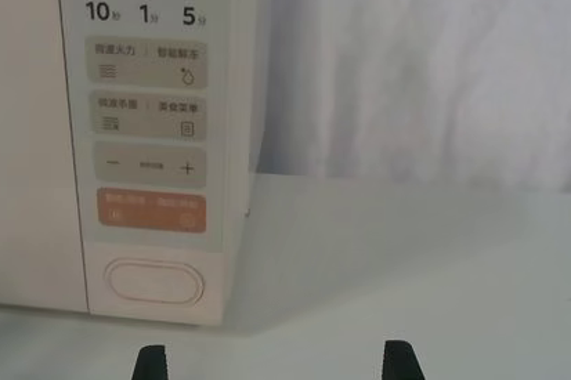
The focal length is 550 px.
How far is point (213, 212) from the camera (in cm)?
28.6
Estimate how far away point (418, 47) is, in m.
0.572
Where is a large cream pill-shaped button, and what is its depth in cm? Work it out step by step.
Location: (162, 282)
Endpoints: (105, 278), (203, 285)
Apparent size = sqrt((203 - 105)^2 + (285 - 278)^2) = 98 px
Actual size: about 5.6 cm
Depth = focal length * actual size / apparent size = 550 * 5.6 / 98 = 31.4 cm
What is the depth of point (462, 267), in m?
0.414
